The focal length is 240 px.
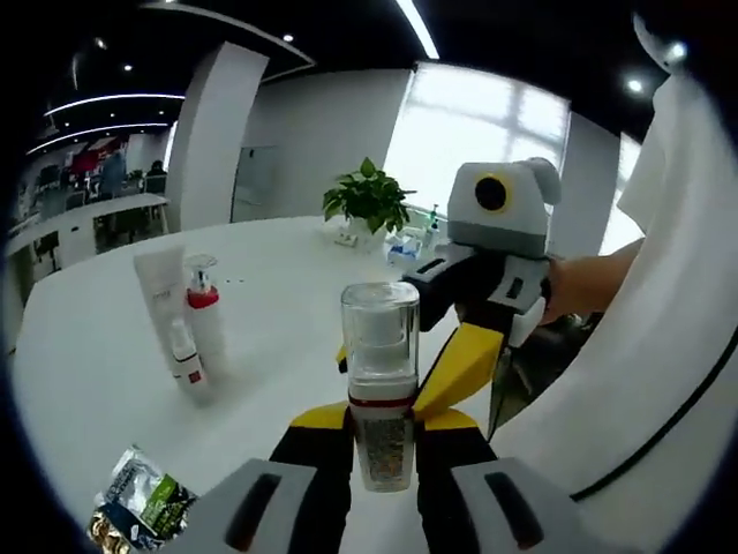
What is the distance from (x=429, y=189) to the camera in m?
2.259

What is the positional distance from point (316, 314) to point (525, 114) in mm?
2697

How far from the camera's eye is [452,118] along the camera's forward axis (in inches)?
76.27

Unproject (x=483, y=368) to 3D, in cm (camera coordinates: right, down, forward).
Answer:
(4.6, 3.4, 9.7)

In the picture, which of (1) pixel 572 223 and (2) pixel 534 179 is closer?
(2) pixel 534 179

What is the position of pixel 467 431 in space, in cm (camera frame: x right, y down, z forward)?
(3.4, 5.4, 7.9)

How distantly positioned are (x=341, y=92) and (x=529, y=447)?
3.309 meters

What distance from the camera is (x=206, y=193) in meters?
2.040

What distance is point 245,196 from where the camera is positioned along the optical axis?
115.80 inches

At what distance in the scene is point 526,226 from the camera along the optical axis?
137 mm

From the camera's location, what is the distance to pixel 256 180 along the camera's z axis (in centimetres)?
281.5

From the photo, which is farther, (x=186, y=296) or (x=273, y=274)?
(x=273, y=274)

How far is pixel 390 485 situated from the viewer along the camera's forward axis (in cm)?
10.4

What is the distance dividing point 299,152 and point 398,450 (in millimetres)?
3201

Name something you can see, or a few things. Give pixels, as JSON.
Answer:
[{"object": "white counter", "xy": [93, 371]}, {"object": "white tube", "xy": [166, 312]}]

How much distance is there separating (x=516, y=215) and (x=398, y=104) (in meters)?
2.743

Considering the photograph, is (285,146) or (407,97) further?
(285,146)

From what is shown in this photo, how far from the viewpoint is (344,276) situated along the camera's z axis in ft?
2.305
